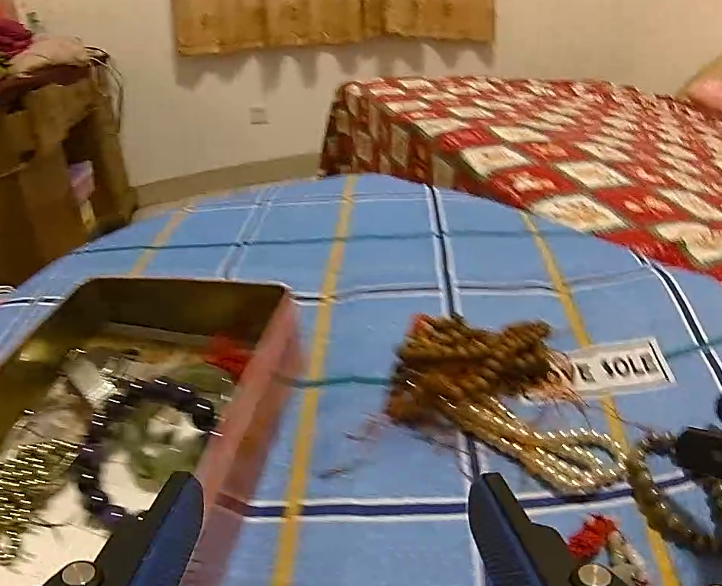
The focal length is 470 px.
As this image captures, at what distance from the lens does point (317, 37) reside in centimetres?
191.8

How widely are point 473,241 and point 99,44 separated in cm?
213.3

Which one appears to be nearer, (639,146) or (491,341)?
(491,341)

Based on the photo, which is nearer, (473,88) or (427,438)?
(427,438)

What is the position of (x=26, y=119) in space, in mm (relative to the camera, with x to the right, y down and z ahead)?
(-773, -446, 855)

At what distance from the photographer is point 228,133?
6.985 feet

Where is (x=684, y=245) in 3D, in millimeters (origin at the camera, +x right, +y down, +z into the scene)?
(315, -57, 380)

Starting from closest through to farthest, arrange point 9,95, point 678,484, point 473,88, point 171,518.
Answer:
point 171,518 < point 678,484 < point 9,95 < point 473,88

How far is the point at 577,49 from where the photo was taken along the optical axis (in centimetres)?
220.7

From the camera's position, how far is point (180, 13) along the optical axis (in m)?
1.689

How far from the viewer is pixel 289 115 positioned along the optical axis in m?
2.164

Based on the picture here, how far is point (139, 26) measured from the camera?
1.704m

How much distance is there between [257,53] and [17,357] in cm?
211.1

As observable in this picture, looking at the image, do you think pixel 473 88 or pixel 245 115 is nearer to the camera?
pixel 473 88

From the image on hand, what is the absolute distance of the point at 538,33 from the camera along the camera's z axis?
7.027 ft

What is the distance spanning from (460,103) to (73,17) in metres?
1.812

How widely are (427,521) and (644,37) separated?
2.950 metres

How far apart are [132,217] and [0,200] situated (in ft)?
3.848

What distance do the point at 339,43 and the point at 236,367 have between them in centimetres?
218.0

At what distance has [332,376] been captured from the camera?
0.252 m

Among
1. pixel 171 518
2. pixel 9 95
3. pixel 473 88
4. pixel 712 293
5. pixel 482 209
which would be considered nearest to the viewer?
pixel 171 518

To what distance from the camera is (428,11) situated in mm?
1947

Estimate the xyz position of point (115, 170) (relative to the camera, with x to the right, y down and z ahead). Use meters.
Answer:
(-1.046, -0.563, 1.800)
